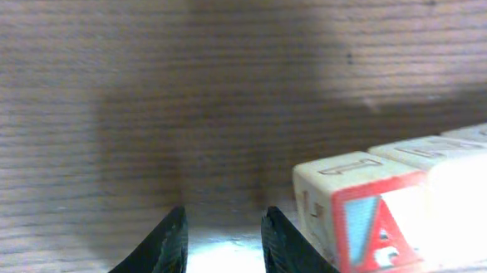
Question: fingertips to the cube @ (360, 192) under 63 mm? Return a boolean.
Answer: true

